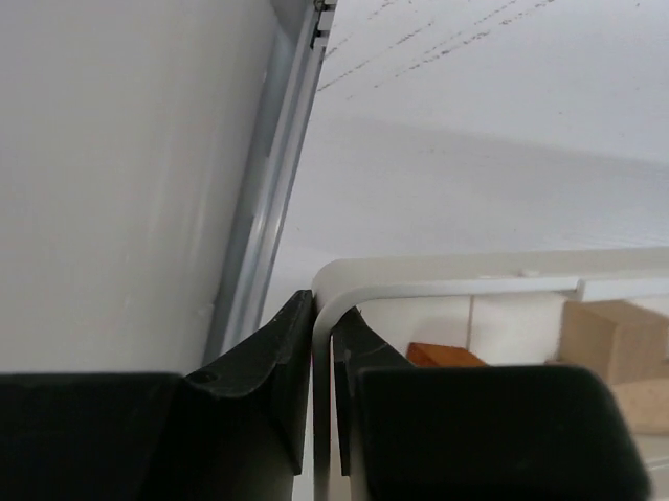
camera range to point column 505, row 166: 13.3 inches
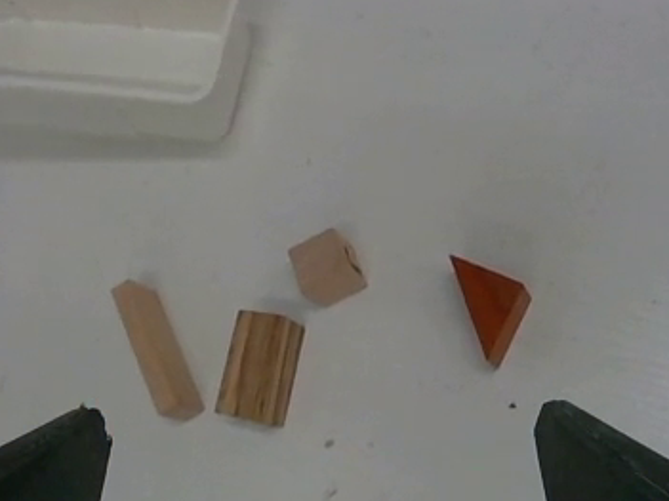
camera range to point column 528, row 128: 16.6 inches
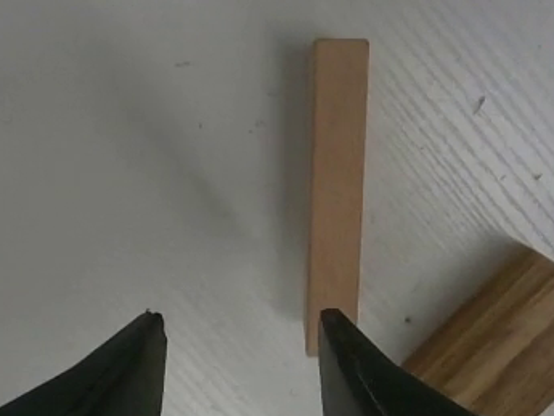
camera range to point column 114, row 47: 7.7 inches
